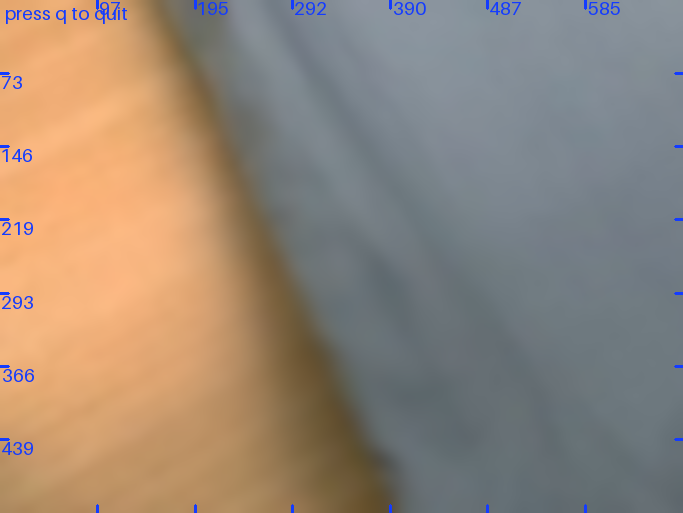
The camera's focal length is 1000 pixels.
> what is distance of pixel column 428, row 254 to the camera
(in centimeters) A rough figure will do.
About 11 cm from the camera.
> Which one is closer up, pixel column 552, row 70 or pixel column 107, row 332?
I'd say pixel column 107, row 332.
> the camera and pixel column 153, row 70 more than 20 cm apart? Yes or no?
no
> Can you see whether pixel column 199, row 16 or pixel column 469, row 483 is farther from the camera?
Farther: pixel column 199, row 16
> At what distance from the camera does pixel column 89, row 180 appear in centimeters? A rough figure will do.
It's 11 cm away.
